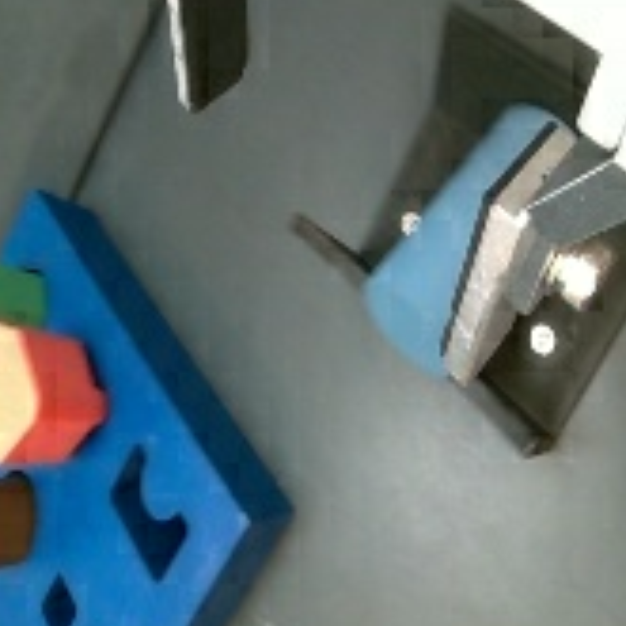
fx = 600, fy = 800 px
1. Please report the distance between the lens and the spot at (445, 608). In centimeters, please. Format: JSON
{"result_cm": 29}
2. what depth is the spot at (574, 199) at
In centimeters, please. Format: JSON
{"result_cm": 10}
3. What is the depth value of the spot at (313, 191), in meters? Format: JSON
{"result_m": 0.34}
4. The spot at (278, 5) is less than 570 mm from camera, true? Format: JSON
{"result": true}
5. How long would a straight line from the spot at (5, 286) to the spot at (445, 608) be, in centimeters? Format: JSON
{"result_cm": 28}
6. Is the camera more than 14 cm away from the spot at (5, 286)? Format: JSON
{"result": true}
